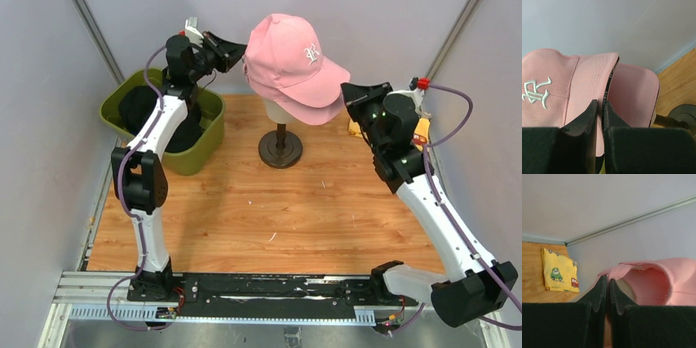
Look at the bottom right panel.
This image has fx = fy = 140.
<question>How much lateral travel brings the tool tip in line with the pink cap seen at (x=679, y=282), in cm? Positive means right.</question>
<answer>8.5</answer>
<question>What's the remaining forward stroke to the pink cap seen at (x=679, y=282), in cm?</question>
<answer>0.9</answer>
